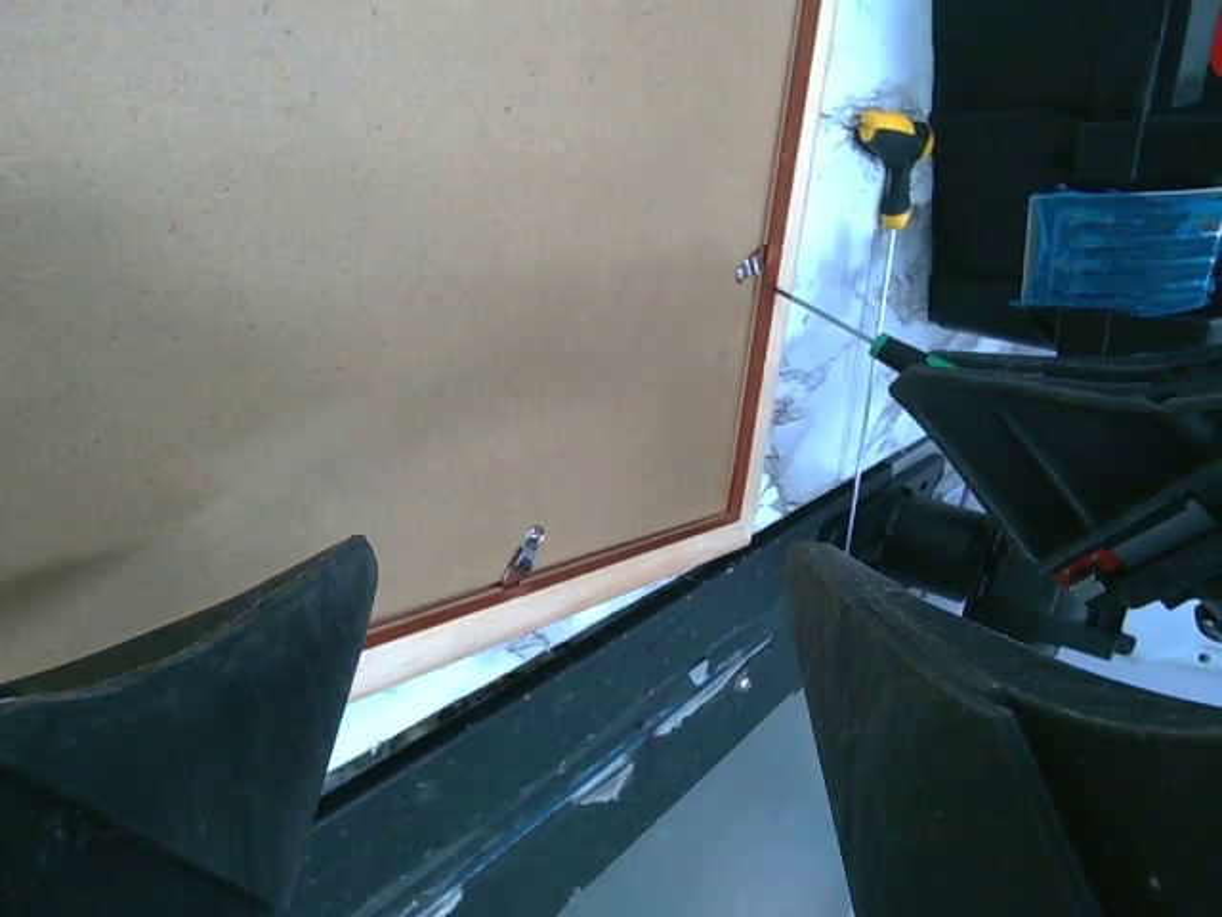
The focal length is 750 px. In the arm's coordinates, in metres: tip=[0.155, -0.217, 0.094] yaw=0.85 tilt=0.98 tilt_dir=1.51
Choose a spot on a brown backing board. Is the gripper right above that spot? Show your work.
Brown backing board: pixel (379, 276)
Spot straight below the gripper: (378, 478)
Offset right in the image ≈ 0.005 m
Offset up in the image ≈ 0.051 m
Image right, in the arm's axes = (cos(yaw), sin(yaw)) = (cos(0.85), sin(0.85)) = (0.660, 0.751)
Image up, in the arm's axes = (-sin(yaw), cos(yaw)) = (-0.751, 0.660)
Move = offset right × image right + offset up × image up = 0.005 × (0.660, 0.751) + 0.051 × (-0.751, 0.660) = (-0.035, 0.037) m
Goal = tip + move = (0.155, -0.217) + (-0.035, 0.037) = (0.120, -0.180) m
Length of the move = √((-0.035)² + 0.037²) = 0.051 m
Lined up (within 0.02 m)? 0.051 ≥ 0.02, so no
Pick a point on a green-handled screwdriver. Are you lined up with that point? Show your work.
Green-handled screwdriver: pixel (898, 354)
Spot straight below the gripper: (378, 478)
Offset right in the image ≈ 0.179 m
Offset up in the image ≈ 0.013 m
Image right, in the arm's axes = (cos(yaw), sin(yaw)) = (cos(0.85), sin(0.85)) = (0.660, 0.751)
Image up, in the arm's axes = (-sin(yaw), cos(yaw)) = (-0.751, 0.660)
Move = offset right × image right + offset up × image up = 0.179 × (0.660, 0.751) + 0.013 × (-0.751, 0.660) = (0.108, 0.143) m
Goal = tip + move = (0.155, -0.217) + (0.108, 0.143) = (0.263, -0.074) m
Length of the move = √(0.108² + 0.143²) = 0.179 m
Lined up (within 0.02 m)? 0.179 ≥ 0.02, so no
